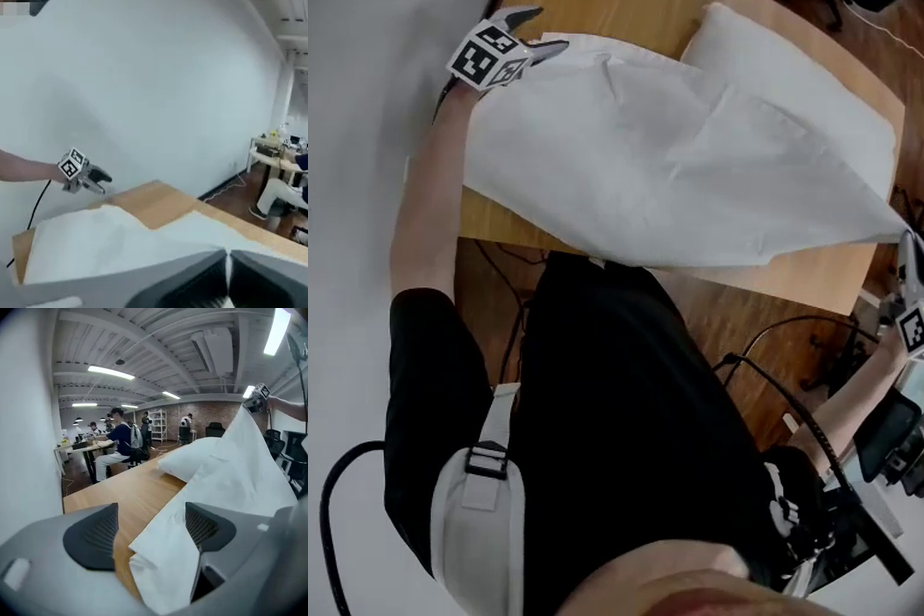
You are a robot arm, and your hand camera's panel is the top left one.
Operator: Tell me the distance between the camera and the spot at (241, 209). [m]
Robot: The camera is 1.89m from the spot at (241, 209).
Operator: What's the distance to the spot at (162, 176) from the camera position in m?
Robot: Around 1.63m.
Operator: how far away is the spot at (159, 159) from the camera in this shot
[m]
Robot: 1.55m, roughly.
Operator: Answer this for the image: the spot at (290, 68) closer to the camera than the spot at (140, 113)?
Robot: No.
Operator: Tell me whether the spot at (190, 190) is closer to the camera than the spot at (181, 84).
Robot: No.
